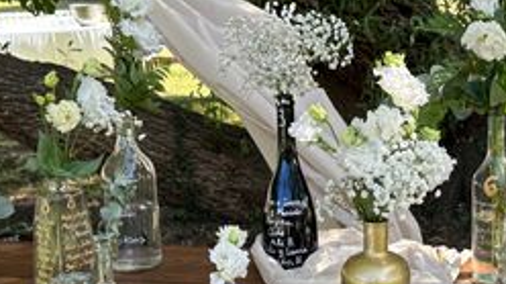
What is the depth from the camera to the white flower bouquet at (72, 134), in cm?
196.3
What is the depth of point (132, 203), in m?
2.377
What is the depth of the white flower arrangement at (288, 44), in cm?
202.3
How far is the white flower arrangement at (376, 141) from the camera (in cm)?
161.2
